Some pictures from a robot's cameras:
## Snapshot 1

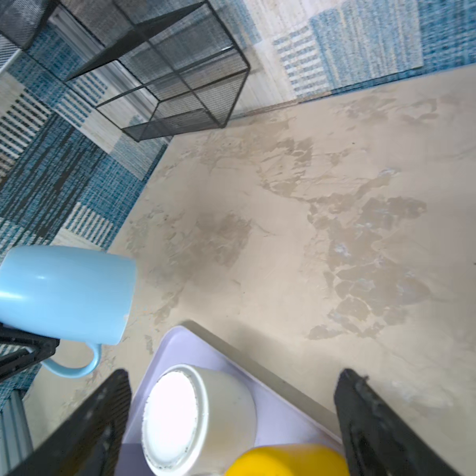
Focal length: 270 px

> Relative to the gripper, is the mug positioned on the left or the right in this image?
left
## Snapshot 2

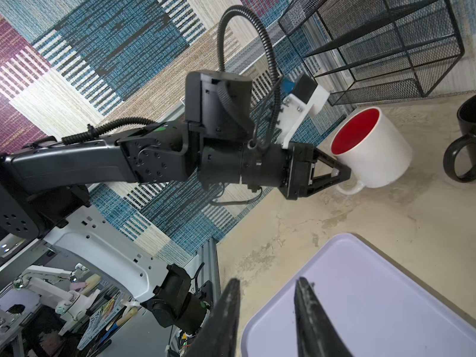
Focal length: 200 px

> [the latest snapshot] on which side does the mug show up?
right
